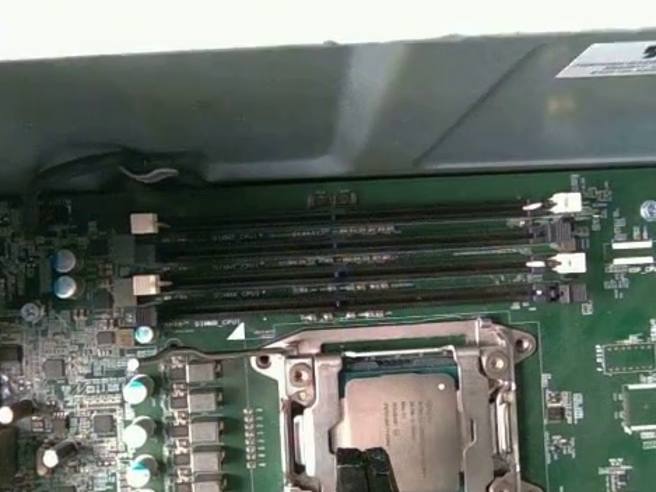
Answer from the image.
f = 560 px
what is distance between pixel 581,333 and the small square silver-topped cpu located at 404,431 Approx. 2.9 inches
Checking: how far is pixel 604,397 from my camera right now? Approx. 8.0 inches
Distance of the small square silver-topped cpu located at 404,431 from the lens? Approx. 7.5 inches
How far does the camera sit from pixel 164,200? Approx. 7.9 inches
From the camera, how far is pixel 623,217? Approx. 8.1 inches
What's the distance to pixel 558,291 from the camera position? Approx. 7.4 inches
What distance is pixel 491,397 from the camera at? Approx. 7.7 inches
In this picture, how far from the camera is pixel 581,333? Approx. 8.0 inches
